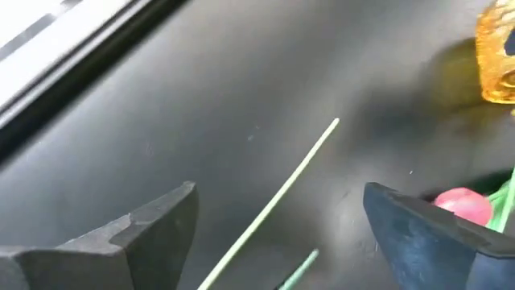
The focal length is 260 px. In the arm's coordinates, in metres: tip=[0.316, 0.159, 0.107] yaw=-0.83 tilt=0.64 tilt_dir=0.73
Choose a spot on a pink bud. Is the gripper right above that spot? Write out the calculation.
Pink bud: pixel (463, 206)
Going straight down, the gripper lands at: (271, 208)
Gap right in the image ≈ 0.135 m
Gap up in the image ≈ -0.001 m
Image right, in the arm's axes = (cos(yaw), sin(yaw)) = (cos(-0.83), sin(-0.83)) = (0.675, -0.738)
Image up, in the arm's axes = (-sin(yaw), cos(yaw)) = (0.738, 0.675)
Move = gap right × image right + gap up × image up = 0.135 × (0.675, -0.738) + (-0.001) × (0.738, 0.675) = (0.090, -0.100) m
Target = tip + move = (0.316, 0.159) + (0.090, -0.100) = (0.406, 0.059) m
Distance to move = √(0.090² + (-0.100)²) = 0.135 m
Lined up (within 0.02 m)? 0.135 ≥ 0.02, so no
